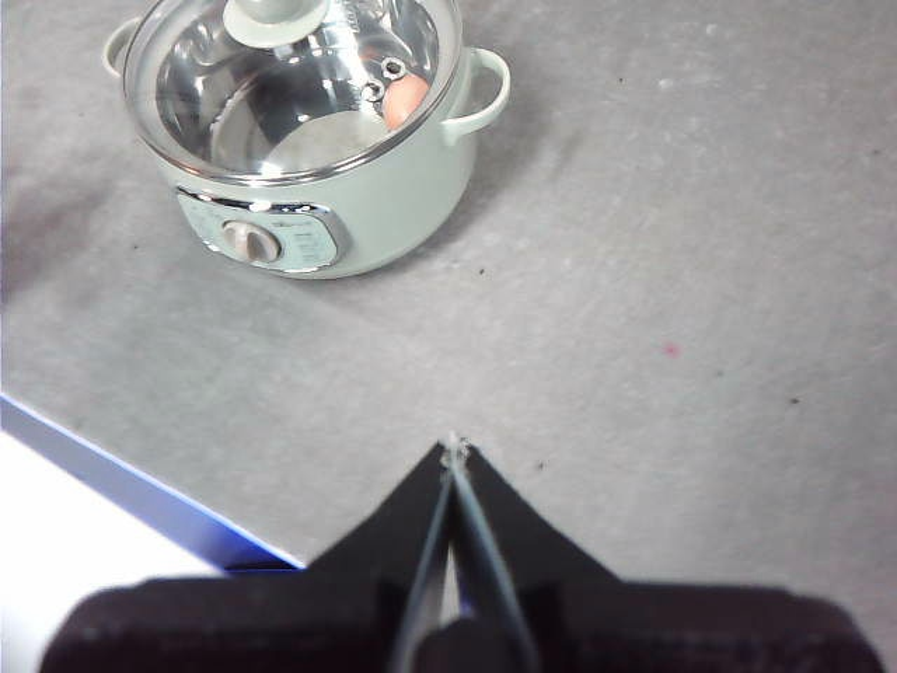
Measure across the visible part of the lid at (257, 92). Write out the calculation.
Real size ≈ 21.9 cm
Edges: (125, 92), (443, 92)
Size in the image = 443 - 125 = 318 px
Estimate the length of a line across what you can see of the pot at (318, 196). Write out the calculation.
Real size ≈ 22.5 cm
Edges: (143, 140), (474, 140)
Size in the image = 474 - 143 = 331 px
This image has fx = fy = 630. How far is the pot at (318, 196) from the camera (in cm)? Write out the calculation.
Distance from the camera = focal length * real size / size in the image = 630 * 22.5 / 331 = 42.8 cm
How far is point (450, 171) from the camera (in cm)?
46.6
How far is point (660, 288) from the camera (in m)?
0.491
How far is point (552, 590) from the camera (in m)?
0.062
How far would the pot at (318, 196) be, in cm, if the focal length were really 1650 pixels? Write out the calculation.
Distance from the camera = focal length * real size / size in the image = 1650 * 22.5 / 331 = 112.2 cm
